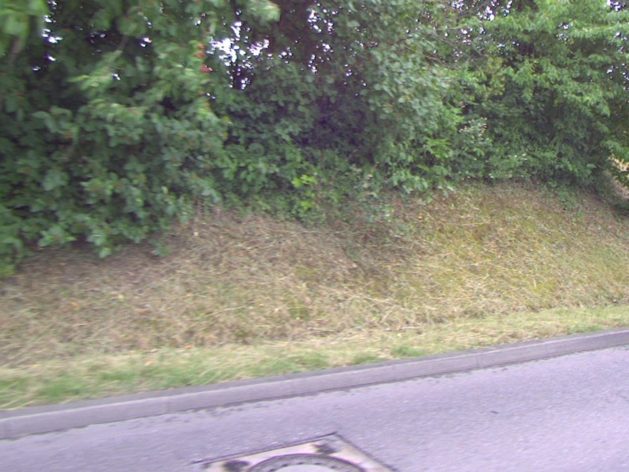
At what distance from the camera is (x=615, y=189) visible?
1272 cm

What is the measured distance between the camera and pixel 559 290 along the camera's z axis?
8972 millimetres

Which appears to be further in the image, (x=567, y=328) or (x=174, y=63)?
(x=567, y=328)

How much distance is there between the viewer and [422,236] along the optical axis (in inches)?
350

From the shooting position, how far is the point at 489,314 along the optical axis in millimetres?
7464

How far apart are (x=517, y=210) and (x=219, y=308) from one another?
19.9ft

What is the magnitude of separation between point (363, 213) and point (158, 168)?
3.40 m

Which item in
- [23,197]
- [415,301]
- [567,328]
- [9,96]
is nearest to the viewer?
[9,96]

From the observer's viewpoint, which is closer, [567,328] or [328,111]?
[567,328]

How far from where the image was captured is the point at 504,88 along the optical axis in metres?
10.4

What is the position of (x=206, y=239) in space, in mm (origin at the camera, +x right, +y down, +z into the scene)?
(-1262, 33, 7132)

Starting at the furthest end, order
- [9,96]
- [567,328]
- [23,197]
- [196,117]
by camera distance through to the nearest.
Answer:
[567,328], [23,197], [9,96], [196,117]

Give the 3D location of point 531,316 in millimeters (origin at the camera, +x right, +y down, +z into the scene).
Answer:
(2585, 912, 7215)

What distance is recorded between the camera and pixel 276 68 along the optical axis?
751cm

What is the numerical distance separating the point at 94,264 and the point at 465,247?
5335mm

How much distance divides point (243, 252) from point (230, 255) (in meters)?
0.17

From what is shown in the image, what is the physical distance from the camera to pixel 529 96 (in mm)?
12195

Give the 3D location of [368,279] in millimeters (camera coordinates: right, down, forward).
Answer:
(681, 519, 7631)

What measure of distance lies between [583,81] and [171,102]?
7095 mm

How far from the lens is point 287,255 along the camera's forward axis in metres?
7.41

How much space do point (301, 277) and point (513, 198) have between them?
16.9ft

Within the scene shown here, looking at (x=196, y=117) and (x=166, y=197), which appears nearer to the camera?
(x=196, y=117)

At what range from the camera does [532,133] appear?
11.5 metres
